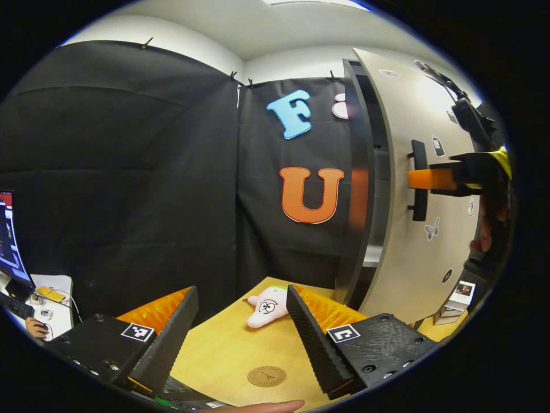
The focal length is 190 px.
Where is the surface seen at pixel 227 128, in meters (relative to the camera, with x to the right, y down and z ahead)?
(-0.235, -0.469, 0.847)

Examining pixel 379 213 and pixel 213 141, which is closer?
pixel 379 213

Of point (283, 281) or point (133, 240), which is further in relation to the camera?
point (283, 281)

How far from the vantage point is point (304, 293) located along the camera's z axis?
133 mm

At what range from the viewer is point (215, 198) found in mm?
810

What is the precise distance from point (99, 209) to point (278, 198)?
74.3 centimetres

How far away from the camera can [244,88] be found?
930 mm

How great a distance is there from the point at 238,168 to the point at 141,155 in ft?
1.609

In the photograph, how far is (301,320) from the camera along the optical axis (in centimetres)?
10.5

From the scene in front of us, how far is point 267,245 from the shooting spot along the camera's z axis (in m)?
0.858

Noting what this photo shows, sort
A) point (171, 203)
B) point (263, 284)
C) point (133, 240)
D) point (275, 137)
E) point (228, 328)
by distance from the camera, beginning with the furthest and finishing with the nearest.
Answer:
1. point (275, 137)
2. point (263, 284)
3. point (171, 203)
4. point (133, 240)
5. point (228, 328)

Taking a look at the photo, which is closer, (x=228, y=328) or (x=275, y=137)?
(x=228, y=328)

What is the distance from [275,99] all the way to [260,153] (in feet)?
1.322

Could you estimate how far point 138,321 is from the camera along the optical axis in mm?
63

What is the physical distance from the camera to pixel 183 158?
65.7 cm

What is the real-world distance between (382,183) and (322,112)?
509 mm

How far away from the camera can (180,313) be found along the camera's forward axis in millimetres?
87

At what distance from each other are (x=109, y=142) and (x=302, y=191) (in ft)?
2.643

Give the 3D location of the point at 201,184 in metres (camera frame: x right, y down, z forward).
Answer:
(-0.319, -0.109, 0.746)

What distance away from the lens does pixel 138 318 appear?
0.066 metres

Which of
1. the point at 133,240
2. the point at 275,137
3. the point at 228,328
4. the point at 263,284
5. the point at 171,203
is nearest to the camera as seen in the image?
the point at 228,328

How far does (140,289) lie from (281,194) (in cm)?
79.0

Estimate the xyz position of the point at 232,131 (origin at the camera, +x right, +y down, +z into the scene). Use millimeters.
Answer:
(-214, -459, 879)
